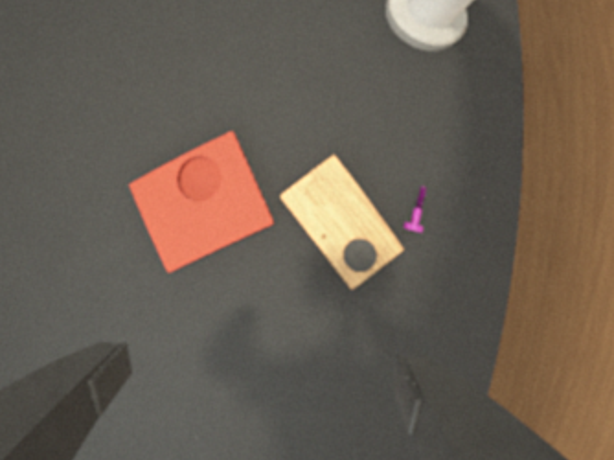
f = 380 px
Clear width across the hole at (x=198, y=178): 2in
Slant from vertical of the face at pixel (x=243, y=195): 90 degrees
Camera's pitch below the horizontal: 86 degrees
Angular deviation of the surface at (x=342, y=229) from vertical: 89 degrees
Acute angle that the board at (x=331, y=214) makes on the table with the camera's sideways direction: 52 degrees
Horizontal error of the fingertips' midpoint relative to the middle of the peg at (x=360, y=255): 3in
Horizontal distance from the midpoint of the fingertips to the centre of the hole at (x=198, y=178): 4in
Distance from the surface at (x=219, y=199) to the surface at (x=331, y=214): 4in
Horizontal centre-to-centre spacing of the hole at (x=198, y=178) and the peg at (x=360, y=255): 7in
